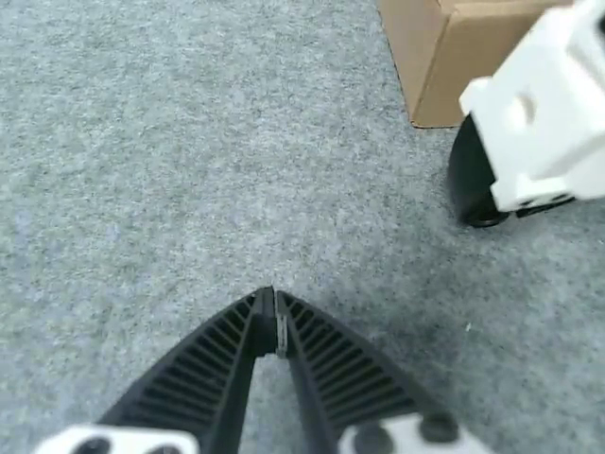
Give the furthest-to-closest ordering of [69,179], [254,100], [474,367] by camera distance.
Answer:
1. [254,100]
2. [69,179]
3. [474,367]

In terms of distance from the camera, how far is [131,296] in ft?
0.60

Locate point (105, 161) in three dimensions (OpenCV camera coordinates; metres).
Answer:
(-0.100, -0.034, 0.218)

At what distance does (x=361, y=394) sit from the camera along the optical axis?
0.09 meters

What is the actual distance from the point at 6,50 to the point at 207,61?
0.412 ft

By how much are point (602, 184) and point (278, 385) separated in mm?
126

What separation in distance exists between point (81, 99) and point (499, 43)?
0.709 feet

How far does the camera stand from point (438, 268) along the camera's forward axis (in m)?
0.19

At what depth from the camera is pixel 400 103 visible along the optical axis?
0.24 metres

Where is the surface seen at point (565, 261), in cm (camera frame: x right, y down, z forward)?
(11.9, 1.5, 19.3)

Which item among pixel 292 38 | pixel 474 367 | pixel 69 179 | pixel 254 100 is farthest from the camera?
pixel 292 38

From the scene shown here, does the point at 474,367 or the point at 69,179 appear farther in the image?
the point at 69,179

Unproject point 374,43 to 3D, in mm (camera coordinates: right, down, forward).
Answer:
(46, -114, 267)

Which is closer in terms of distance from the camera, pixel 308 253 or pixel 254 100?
pixel 308 253

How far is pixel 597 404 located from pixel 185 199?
19.5 centimetres

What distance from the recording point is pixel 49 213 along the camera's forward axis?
20.3 cm

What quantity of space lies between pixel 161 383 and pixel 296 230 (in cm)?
11.7

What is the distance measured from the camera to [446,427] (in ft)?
0.25

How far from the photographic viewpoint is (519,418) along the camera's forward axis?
0.16 meters

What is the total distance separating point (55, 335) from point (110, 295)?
0.03 meters

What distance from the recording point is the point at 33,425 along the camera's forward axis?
158 mm

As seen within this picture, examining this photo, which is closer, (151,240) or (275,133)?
(151,240)

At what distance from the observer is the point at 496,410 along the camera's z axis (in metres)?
0.16
